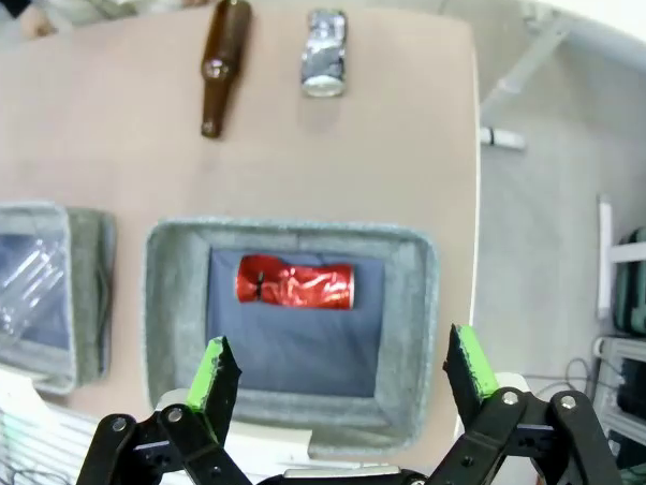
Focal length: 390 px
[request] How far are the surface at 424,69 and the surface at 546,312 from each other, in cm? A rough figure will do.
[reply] 118 centimetres or so.
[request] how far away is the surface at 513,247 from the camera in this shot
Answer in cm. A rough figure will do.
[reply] It's about 131 centimetres away.
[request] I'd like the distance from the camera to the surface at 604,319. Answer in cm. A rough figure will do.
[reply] The surface at 604,319 sits about 126 centimetres away.
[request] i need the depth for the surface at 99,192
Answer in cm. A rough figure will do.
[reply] It's about 47 centimetres away.
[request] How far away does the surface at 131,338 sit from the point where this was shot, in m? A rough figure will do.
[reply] 0.45 metres from the camera.
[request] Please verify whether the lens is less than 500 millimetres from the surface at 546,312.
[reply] no
